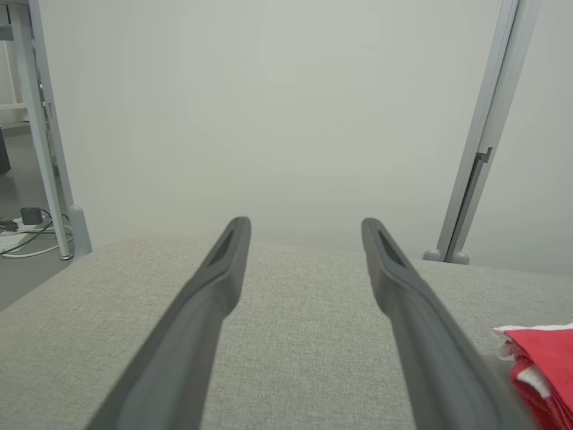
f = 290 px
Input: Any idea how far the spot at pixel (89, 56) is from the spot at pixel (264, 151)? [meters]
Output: ~0.463 m
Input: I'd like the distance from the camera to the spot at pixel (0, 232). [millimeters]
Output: ~1208 mm
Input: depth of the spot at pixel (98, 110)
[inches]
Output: ~29.4 in
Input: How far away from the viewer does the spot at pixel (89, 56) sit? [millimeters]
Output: ~697 mm
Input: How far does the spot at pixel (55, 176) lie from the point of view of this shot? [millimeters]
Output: ~1001 mm
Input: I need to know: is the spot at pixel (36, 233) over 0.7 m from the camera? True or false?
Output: true
